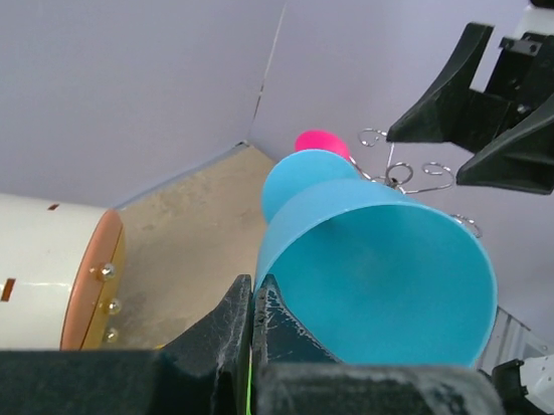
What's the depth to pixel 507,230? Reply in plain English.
Measured from the camera, pixel 507,230 is 31.3 inches away.
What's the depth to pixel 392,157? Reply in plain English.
Measured from the camera, pixel 392,157 is 34.3 inches away.
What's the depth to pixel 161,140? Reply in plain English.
Measured from the camera, pixel 161,140 is 31.6 inches away.
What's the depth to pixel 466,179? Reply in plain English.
Measured from the camera, pixel 466,179 is 10.4 inches away.
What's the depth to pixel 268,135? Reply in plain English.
Measured from the camera, pixel 268,135 is 41.8 inches away.
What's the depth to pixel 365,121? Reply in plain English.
Measured from the camera, pixel 365,121 is 34.5 inches away.
